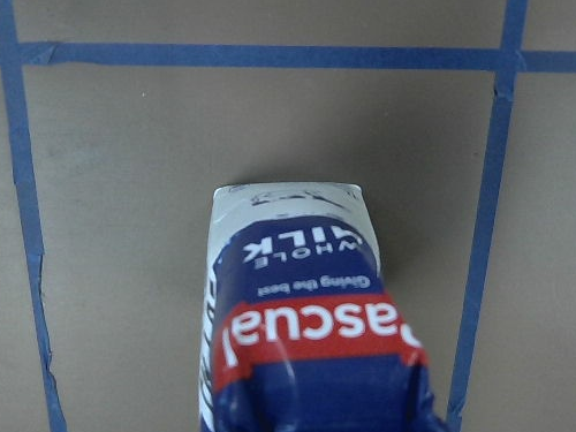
The spot at <441, 171> is how far from the camera, in centimetres?
27.4 centimetres
How far into the scene is the spot at <48, 44>, counting from the camera, in centimetres?
25.0 centimetres
Do you think the spot at <491, 373> or the spot at <206, 95> is closer to the camera?
The spot at <206, 95>
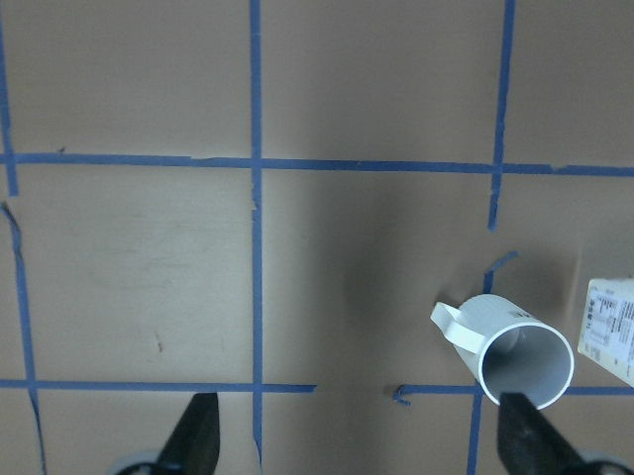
The spot at <167, 40> is how far from the camera, in centimetres?
43.2 centimetres
How far into the scene is the spot at <289, 287>, counting from the camera, in centimetres?
47.7 centimetres
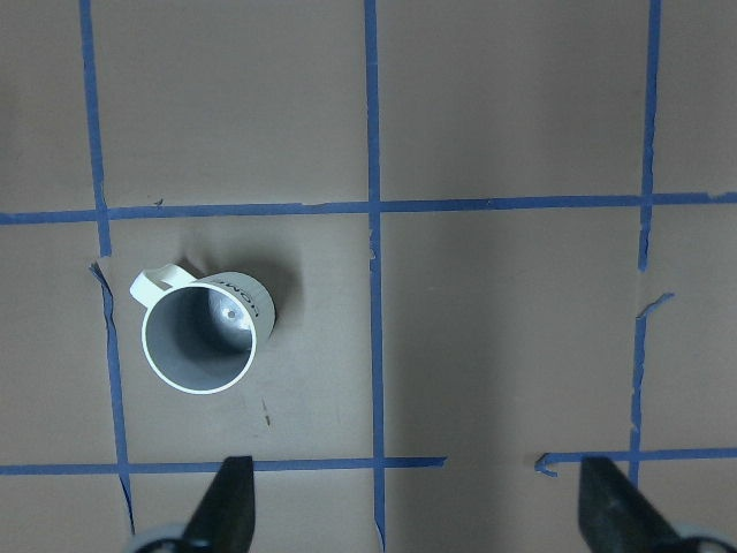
The spot at <410, 203> is how far from the camera, in centimetres?
47.1 centimetres
How far into the scene is the spot at <361, 197>, counting from the camera, in centimetres?
47.0 centimetres
